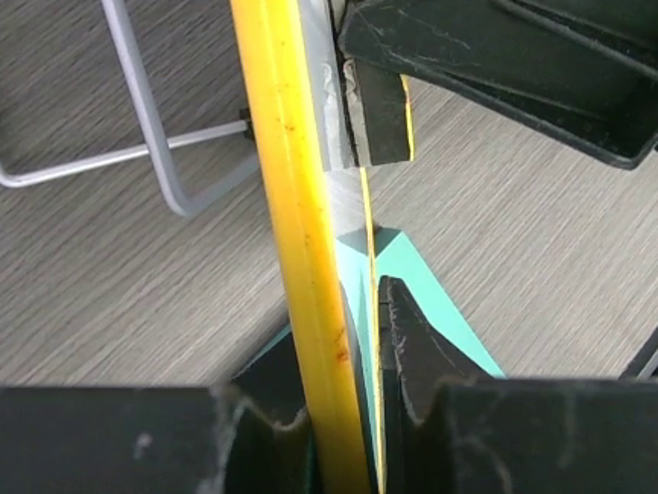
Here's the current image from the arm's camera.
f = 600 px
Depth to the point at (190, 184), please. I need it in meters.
The point at (190, 184) sits about 0.26 m away.
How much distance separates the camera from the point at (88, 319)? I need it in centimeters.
25 cm.
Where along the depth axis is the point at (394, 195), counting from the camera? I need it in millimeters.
301 mm.
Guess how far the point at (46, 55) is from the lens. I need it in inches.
Approximately 9 in.
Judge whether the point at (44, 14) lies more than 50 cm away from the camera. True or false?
false
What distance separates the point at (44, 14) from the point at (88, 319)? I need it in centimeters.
That's roughly 12 cm.
